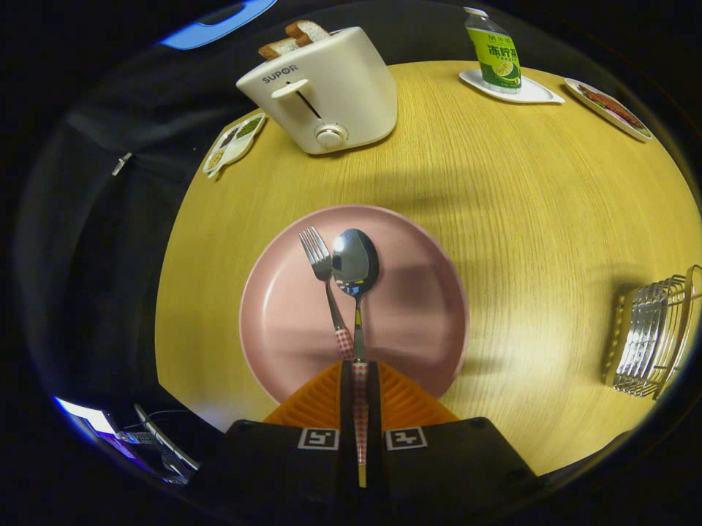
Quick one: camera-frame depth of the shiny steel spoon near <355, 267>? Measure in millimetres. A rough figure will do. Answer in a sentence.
Its depth is about 188 mm.
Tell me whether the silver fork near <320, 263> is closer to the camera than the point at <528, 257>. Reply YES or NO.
NO.
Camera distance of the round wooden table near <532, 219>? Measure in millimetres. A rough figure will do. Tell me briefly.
Approximately 156 mm.
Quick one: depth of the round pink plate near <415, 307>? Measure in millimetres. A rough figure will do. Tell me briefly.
Depth: 168 mm.
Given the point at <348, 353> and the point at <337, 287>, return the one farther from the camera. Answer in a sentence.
The point at <337, 287> is deeper.
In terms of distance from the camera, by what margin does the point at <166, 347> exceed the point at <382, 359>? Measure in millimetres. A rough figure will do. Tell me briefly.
Roughly 152 mm.
